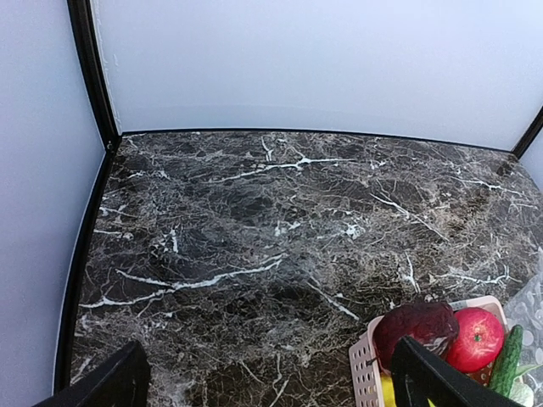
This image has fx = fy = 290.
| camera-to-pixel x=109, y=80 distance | 18.3in |
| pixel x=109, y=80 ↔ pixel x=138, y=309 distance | 16.3in |
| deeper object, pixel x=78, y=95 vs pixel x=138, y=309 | pixel x=78, y=95 |
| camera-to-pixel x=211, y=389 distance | 10.9in |
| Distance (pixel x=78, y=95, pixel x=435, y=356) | 22.1in |
